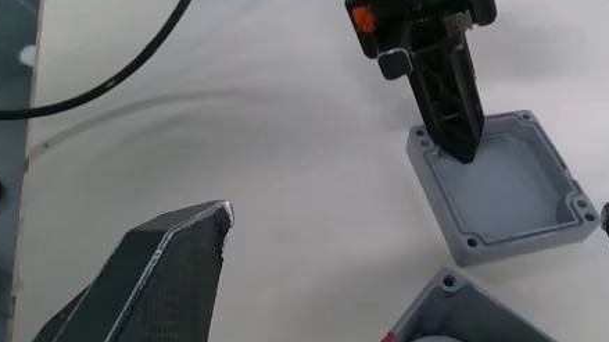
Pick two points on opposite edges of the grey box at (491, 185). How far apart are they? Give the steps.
Actual span ≈ 6.9 cm
Edges: (429, 199), (566, 169)
Span in pixels = √((566 − 429)² + (199 − 169)²) = 140 px
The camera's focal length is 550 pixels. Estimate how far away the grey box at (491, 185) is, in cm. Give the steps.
Distance from the camera = focal length × actual span / span in pixels = 550 × 6.9 / 140 = 27.1 cm
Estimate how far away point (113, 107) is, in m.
0.285
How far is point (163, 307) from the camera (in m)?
0.072
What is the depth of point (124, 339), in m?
0.063
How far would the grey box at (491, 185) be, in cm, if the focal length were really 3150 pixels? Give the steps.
Distance from the camera = focal length × actual span / span in pixels = 3150 × 6.9 / 140 = 155.2 cm
